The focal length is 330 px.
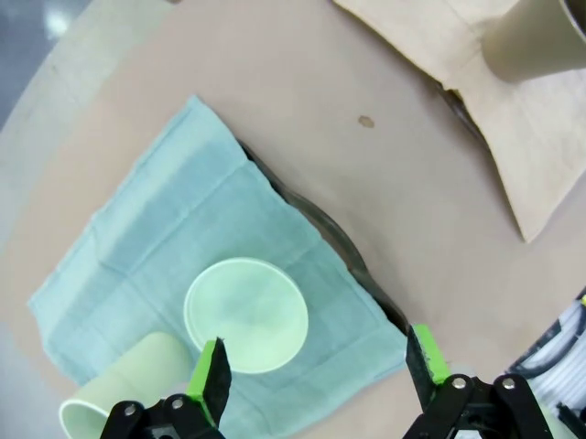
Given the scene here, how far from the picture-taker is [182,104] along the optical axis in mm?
314

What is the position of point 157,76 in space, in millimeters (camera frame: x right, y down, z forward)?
(-145, -158, 310)

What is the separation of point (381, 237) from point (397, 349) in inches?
4.62

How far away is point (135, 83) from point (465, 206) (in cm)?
37.5

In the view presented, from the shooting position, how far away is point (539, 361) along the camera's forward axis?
0.495m

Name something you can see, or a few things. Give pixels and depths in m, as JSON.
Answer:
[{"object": "green bowl", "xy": [246, 314], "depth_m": 0.332}]

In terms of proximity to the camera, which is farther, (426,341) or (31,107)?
(31,107)

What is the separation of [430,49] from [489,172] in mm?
141

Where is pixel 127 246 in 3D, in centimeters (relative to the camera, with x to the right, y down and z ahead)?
(-17.5, 2.3, 32.3)

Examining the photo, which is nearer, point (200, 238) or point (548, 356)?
point (200, 238)

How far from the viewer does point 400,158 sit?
312 mm

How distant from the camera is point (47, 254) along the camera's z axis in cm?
35.4

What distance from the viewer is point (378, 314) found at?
1.047 feet

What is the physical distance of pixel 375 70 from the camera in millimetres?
298

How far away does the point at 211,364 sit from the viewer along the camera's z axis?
0.370 ft

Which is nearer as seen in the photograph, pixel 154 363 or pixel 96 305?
pixel 154 363

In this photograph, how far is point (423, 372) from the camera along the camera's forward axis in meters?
0.104

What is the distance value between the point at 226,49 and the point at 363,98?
147 millimetres
